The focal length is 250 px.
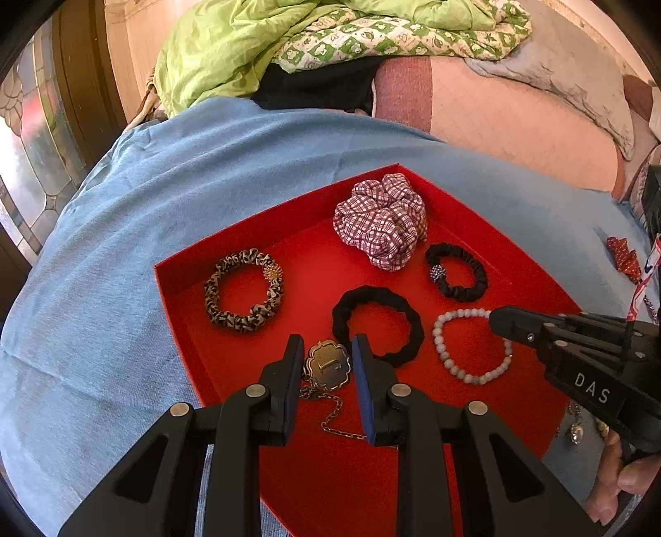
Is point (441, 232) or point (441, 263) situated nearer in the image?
point (441, 263)

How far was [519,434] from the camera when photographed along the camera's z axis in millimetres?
106

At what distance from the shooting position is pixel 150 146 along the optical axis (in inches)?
13.20

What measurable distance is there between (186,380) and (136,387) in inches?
1.59

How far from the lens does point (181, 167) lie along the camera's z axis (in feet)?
0.841

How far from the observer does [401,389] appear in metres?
0.078

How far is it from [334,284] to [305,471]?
0.121m

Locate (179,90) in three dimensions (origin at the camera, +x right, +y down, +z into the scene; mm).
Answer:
(-288, -358, 328)

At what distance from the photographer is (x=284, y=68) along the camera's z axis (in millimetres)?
365

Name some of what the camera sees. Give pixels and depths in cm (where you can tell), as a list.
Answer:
- soft blue cloth (124, 231): 19.0 cm
- thin black ruched hair tie (459, 271)
- scalloped brass medallion (329, 366): 11.3 cm
- puffy checked scrunchie (382, 221): 17.1 cm
- fine chain (325, 427)
- thick black scrunchie (378, 324): 15.8 cm

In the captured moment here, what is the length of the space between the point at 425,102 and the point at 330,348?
0.472 meters

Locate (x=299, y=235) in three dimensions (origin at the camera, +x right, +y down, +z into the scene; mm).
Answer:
(-24, -33, 205)

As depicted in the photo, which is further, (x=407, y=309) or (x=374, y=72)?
(x=374, y=72)

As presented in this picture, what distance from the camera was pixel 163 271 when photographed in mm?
144

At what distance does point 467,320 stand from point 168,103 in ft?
2.027

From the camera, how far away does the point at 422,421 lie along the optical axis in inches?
2.48

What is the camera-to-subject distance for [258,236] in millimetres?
183

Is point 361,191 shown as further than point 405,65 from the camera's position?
No
